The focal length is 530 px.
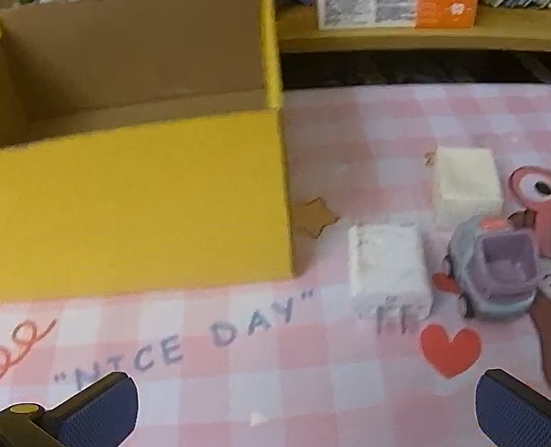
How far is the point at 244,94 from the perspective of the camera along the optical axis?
44.5cm

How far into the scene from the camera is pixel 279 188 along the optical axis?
252 millimetres

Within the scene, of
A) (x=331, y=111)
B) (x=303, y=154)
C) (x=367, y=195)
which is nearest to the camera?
(x=367, y=195)

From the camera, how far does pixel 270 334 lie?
281mm

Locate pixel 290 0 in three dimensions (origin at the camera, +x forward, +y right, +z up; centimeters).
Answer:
(47.5, 1.2, 21.5)

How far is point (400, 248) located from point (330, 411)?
0.096m

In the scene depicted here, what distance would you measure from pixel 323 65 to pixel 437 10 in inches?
5.10

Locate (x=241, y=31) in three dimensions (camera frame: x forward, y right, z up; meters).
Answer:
(0.404, -0.028, 0.154)

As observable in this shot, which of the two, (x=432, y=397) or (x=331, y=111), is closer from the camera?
(x=432, y=397)

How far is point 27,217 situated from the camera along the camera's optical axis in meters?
0.255

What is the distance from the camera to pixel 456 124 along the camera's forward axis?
1.312 ft

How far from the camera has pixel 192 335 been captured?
284 mm

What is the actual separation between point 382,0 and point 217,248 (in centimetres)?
27.6

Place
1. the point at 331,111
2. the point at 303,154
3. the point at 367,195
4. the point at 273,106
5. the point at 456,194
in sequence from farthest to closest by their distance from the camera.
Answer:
the point at 331,111, the point at 303,154, the point at 367,195, the point at 456,194, the point at 273,106

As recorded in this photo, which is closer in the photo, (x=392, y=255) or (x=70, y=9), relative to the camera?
(x=392, y=255)

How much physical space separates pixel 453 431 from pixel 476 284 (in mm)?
78

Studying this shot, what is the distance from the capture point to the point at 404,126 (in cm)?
40.1

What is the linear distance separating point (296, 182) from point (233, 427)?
0.178 metres

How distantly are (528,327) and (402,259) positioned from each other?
0.083 m

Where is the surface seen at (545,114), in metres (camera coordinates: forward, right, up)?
(0.406, 0.231, 0.097)

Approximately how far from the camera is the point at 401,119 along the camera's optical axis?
0.408 m

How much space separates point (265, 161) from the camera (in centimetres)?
23.9

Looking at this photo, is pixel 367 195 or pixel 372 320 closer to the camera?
pixel 372 320
